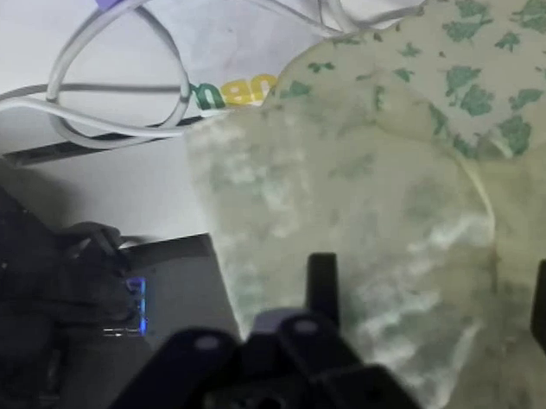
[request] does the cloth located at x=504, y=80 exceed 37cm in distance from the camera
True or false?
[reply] false
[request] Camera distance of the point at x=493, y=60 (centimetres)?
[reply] around 22.3cm
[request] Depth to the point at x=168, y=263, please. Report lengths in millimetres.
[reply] around 760mm
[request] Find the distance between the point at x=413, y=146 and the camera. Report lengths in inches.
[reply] around 7.6in
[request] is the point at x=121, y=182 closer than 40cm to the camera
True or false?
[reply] false
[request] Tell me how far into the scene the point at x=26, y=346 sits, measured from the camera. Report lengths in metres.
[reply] around 0.698m
